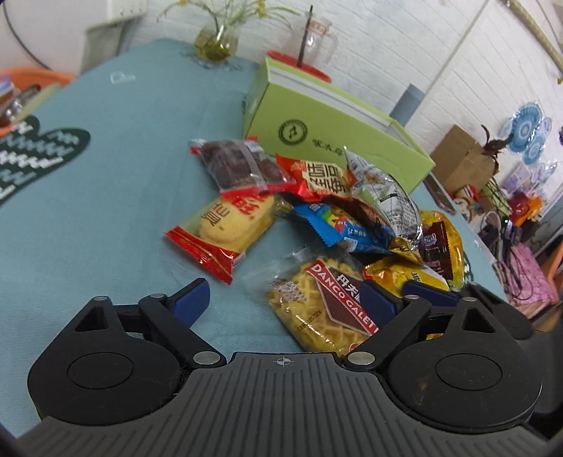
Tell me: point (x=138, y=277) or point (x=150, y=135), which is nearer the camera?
point (x=138, y=277)
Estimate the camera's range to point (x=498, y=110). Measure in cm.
81.1cm
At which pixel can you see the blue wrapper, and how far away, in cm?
(x=338, y=229), 22.5cm
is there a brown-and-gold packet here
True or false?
true
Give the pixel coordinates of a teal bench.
(x=106, y=197)
